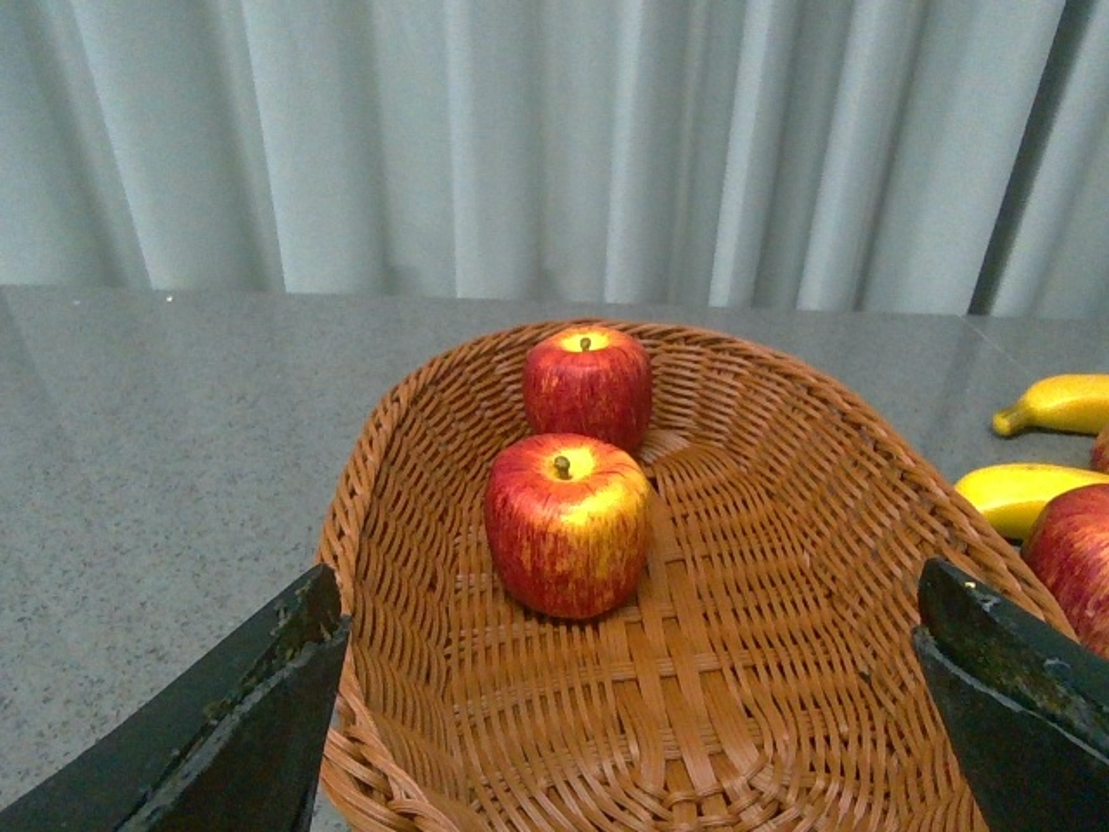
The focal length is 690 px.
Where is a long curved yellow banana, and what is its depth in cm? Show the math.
Position in the image: (1061, 403)
Endpoints: (1050, 377), (1051, 429)
Apparent span = sqrt((1051 - 1050)^2 + (429 - 377)^2) = 52 px
Real span: about 3.5 cm
Distance = focal length * real span / apparent span = 690 * 3.5 / 52 = 46.4 cm
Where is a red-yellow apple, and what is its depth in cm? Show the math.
Position in the image: (567, 498)
Endpoints: (567, 435), (567, 617)
Apparent span = 617 - 435 = 182 px
Real span: about 7.4 cm
Distance = focal length * real span / apparent span = 690 * 7.4 / 182 = 28.1 cm
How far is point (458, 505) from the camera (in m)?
0.34
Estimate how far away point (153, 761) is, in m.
0.06
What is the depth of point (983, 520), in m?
0.25
